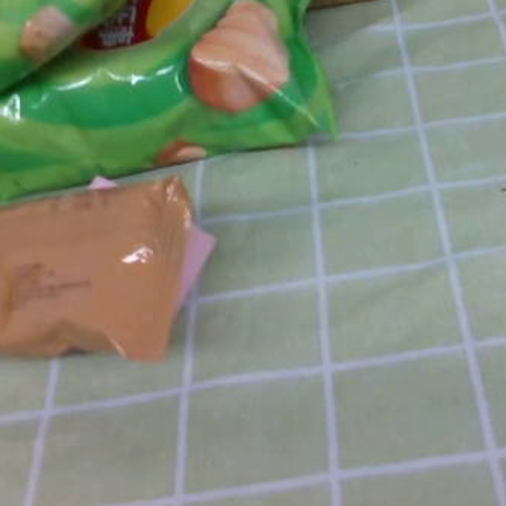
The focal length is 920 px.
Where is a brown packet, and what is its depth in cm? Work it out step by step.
Pixel: (52, 276)
Edge pixels: (23, 203), (30, 357)
Size in the image = √((30 - 23)² + (357 - 203)²) = 154 px
Actual size ≈ 5.4 cm
Depth = focal length · actual size / size in the image = 920 · 5.4 / 154 = 32.3 cm
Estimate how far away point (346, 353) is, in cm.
31.7
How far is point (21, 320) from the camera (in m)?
0.300
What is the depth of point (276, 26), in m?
0.391
